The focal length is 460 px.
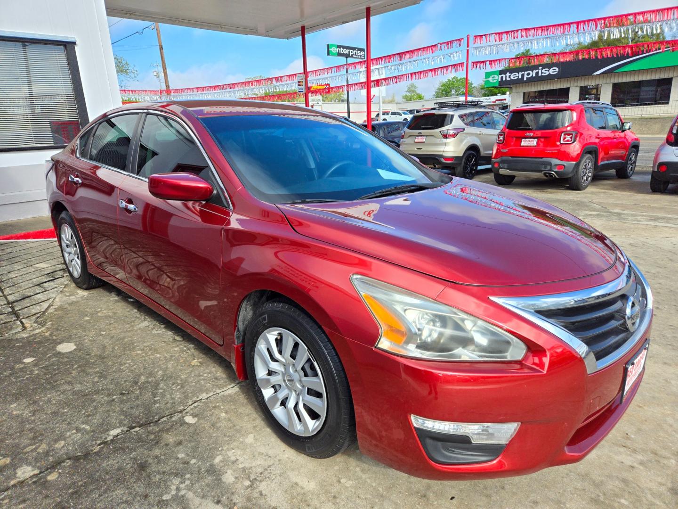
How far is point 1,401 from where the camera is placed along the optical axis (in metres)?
2.56

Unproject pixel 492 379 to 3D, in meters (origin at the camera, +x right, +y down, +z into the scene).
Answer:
(0.50, 0.41, 1.50)

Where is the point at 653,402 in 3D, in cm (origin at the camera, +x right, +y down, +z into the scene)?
(169, 79, 247)

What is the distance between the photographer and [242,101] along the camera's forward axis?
3258 mm

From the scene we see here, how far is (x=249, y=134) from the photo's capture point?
2627 mm

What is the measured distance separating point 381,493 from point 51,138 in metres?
7.83

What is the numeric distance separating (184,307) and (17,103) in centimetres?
647

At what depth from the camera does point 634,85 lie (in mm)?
33344

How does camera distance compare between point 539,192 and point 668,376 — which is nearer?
point 668,376

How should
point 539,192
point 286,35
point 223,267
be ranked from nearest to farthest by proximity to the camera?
1. point 223,267
2. point 539,192
3. point 286,35

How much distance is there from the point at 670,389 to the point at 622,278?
1.16m

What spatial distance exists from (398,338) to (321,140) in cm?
171

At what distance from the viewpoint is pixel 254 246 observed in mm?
2072

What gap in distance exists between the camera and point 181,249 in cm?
252

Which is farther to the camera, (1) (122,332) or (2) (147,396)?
(1) (122,332)

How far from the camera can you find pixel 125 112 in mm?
3402

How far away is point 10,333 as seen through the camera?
3.39 m

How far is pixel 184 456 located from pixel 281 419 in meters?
0.48

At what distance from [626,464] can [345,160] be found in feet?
6.85

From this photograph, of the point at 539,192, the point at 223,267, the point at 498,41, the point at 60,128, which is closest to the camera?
the point at 223,267

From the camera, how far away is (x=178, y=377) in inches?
109

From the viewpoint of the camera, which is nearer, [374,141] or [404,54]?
[374,141]

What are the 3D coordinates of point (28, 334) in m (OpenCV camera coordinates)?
(-2.28, 0.59, 3.38)
